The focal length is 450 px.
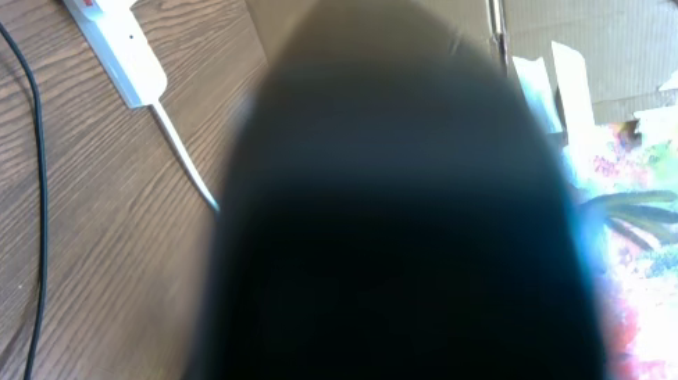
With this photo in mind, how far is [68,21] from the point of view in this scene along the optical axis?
1.502ft

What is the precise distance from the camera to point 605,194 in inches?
37.83

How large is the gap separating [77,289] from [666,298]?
50.87 inches

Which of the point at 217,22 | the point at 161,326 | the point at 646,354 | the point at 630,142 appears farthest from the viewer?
the point at 646,354

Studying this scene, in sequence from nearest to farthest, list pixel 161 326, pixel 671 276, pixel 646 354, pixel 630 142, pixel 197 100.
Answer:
pixel 161 326
pixel 197 100
pixel 630 142
pixel 671 276
pixel 646 354

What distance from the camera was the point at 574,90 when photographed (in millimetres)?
827

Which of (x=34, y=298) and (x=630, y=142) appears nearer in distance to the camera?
(x=34, y=298)

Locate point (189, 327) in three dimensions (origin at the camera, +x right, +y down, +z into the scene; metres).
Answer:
(-0.185, 0.172, 0.576)

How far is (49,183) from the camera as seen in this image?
1.374 ft

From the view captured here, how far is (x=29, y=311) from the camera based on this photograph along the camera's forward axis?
391mm

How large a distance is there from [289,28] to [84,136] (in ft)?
1.639

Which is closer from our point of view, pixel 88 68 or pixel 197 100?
pixel 88 68

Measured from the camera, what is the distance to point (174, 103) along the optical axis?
1.972 feet

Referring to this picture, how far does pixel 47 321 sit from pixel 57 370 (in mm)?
45

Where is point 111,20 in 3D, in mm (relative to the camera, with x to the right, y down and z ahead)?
(-239, -179, 477)

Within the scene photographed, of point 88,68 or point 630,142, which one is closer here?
point 88,68

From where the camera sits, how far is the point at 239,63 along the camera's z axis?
0.782 metres

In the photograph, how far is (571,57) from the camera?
0.791m

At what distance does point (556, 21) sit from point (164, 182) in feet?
2.257

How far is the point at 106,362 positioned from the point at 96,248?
111mm

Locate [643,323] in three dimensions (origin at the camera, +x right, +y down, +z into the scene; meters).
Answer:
(0.824, 0.363, 1.186)

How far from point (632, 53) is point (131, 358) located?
0.897 m

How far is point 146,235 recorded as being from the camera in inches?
20.73
